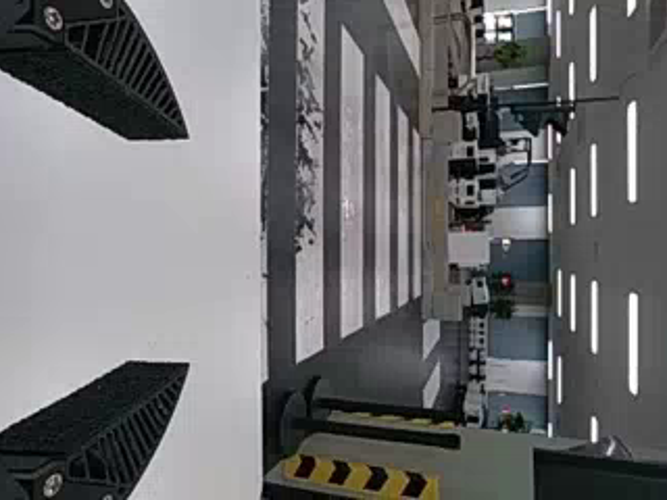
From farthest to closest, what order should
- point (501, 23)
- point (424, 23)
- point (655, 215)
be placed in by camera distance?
1. point (501, 23)
2. point (424, 23)
3. point (655, 215)

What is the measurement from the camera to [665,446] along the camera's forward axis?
14.465ft

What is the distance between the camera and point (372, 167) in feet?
12.98

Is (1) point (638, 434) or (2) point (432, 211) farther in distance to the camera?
(2) point (432, 211)

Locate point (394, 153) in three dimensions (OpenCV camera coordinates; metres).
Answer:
(0.654, -1.030, 4.783)

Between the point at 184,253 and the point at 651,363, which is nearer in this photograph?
the point at 184,253

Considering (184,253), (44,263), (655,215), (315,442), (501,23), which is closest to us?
(44,263)

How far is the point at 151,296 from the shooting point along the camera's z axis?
436 millimetres

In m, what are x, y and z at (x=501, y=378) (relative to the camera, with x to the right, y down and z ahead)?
(4.418, 3.376, 11.771)

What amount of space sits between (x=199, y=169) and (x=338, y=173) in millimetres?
2683

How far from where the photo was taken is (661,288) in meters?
4.57

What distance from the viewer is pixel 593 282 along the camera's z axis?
7.89m

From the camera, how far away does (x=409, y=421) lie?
3.03 m

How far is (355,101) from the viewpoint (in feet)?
11.54

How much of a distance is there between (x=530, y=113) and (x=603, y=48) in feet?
7.51

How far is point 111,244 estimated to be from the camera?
0.39 meters

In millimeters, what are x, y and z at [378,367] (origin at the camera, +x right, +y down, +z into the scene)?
(417, 1091, 4191)

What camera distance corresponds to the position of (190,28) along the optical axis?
1.611 feet

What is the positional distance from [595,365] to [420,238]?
410.0 cm

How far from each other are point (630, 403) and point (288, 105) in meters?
5.82

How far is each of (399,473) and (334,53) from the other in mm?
2608

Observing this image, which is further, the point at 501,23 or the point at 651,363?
the point at 501,23

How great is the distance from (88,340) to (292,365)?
2.18m
